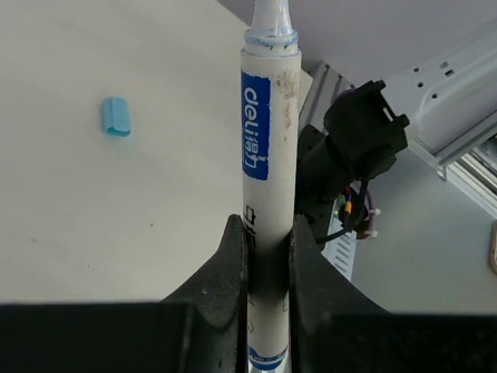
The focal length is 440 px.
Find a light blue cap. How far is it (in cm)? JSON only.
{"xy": [115, 117], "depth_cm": 41.8}
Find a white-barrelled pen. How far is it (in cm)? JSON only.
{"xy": [269, 115], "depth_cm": 10.5}
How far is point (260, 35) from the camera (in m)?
0.098
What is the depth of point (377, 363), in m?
0.036
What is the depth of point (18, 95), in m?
0.385
